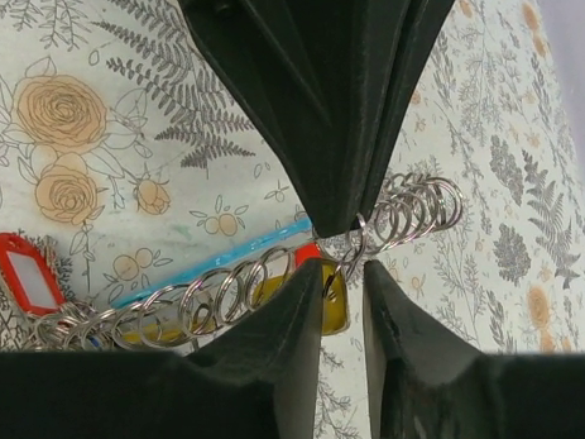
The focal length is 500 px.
After img = np.flipud(img), which side of the red tag seen at column 20, row 262 is the blue strip on, left or right? right
If both were the same real size, which would look bigger in the photo: the blue strip or the red tag seen at column 20, row 262? the red tag
If this photo were mirrored left-to-right, would the blue strip appear on the left or right of the red tag seen at column 20, row 262? left
